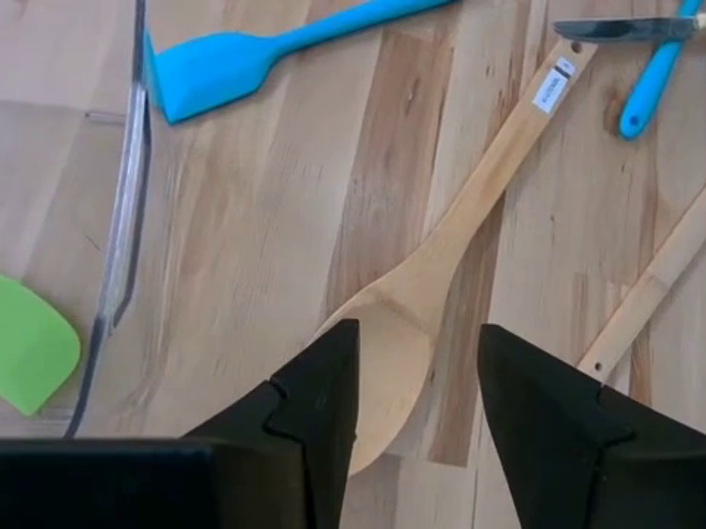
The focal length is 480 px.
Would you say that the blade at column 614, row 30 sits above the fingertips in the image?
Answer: Yes
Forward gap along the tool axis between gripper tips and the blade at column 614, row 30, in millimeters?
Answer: 240 millimeters
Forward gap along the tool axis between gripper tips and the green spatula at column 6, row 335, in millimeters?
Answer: 87 millimeters
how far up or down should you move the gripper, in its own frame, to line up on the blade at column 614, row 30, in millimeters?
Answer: Up 96 millimeters
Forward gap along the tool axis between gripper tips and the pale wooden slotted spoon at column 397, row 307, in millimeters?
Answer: 122 millimeters
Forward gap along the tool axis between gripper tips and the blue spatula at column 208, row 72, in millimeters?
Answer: 170 millimeters
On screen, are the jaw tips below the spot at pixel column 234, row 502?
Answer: No
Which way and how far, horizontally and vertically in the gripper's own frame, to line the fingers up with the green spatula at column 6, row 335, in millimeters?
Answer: Left 173 millimeters, down 42 millimeters
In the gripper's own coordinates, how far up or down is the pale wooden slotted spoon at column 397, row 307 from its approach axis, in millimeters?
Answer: Down 45 millimeters
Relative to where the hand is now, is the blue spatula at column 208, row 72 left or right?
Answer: Left
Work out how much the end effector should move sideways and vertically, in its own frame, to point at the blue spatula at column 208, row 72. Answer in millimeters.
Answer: Left 99 millimeters, up 67 millimeters
